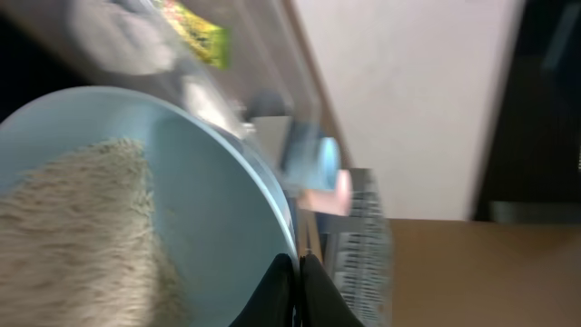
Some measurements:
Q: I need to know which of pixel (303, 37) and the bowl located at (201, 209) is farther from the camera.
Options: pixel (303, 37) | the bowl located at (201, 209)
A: pixel (303, 37)
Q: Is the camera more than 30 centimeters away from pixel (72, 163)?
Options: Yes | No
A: No
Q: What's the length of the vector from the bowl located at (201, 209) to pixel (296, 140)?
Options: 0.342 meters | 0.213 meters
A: 0.213 meters
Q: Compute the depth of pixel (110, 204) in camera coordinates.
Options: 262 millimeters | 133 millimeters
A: 133 millimeters
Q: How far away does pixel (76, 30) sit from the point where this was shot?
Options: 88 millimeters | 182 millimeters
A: 182 millimeters
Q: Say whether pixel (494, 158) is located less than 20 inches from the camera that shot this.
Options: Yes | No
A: No
